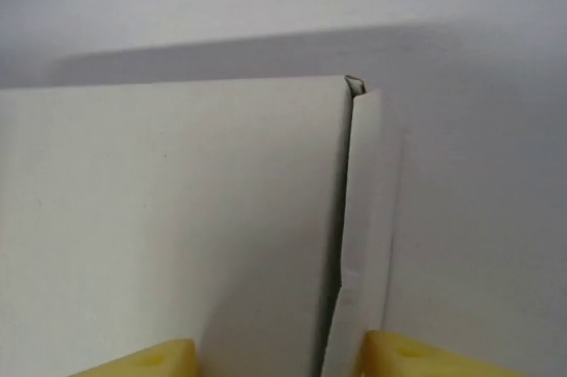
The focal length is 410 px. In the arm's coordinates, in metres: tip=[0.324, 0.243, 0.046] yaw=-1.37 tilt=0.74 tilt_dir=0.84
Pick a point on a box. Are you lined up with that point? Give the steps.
Box: at (212, 211)
Spot straight below the gripper: (275, 350)
Offset right in the image ≈ -0.014 m
Offset up in the image ≈ 0.032 m
Image right, in the arm's axes = (cos(yaw), sin(yaw)) = (cos(-1.37), sin(-1.37)) = (0.199, -0.980)
Image up, in the arm's axes = (-sin(yaw), cos(yaw)) = (0.980, 0.199)
Move = offset right × image right + offset up × image up = -0.014 × (0.199, -0.980) + 0.032 × (0.980, 0.199) = (0.029, 0.020) m
New position = tip + move = (0.324, 0.243) + (0.029, 0.020) = (0.353, 0.263) m
Distance to move = √(0.029² + 0.020²) = 0.035 m
Lined up (within 0.02 m)? 0.035 ≥ 0.02, so no
